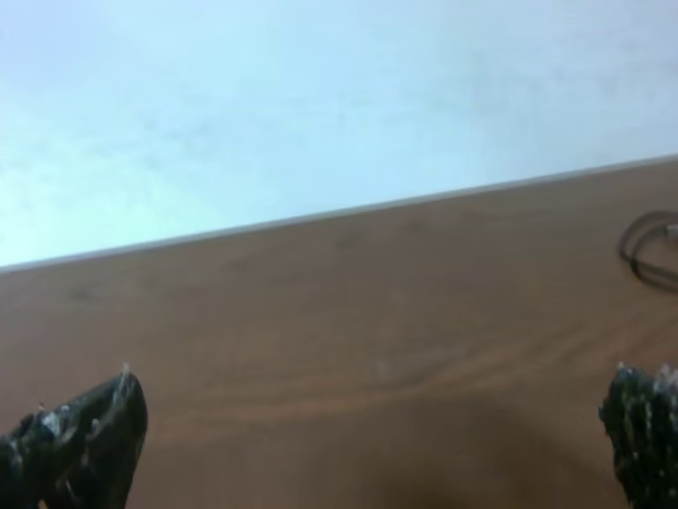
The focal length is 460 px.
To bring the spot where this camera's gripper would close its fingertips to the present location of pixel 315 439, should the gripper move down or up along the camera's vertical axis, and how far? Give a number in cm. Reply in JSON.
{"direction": "down", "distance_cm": 10.1}

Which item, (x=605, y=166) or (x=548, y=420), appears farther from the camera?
(x=605, y=166)

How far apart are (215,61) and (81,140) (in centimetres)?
20.0

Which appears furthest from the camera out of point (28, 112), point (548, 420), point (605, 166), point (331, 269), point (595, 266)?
point (605, 166)

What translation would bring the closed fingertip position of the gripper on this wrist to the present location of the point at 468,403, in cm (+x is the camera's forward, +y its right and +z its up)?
(24.4, 9.2, -7.7)

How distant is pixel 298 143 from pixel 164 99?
16.9cm

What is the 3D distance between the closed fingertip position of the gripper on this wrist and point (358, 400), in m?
0.278

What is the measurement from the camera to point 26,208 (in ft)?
2.065

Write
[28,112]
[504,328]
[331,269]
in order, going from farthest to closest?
[28,112]
[331,269]
[504,328]

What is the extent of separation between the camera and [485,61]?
0.556 meters

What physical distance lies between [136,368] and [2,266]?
37.6 cm

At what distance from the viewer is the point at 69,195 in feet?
2.046

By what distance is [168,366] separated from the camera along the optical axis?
1.432 feet

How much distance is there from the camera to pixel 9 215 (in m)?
0.634

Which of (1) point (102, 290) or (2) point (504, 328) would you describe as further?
(1) point (102, 290)

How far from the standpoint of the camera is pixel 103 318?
1.717ft

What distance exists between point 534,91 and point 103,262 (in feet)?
2.028

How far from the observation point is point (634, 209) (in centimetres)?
52.8

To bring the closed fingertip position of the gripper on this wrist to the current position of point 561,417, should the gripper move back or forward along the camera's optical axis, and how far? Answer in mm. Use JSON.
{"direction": "forward", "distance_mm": 219}

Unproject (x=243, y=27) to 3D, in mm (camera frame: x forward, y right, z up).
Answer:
(531, -109, 261)

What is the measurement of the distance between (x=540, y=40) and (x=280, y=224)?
410mm

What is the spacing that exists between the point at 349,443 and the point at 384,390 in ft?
0.173

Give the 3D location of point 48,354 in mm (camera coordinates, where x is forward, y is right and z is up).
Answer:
(485, -296, -102)

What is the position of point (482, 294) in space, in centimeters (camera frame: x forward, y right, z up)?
(44.5, 14.2, -4.0)

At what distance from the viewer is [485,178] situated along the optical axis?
0.633 m

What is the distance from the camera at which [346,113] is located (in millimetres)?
582

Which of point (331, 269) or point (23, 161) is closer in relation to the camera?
point (331, 269)
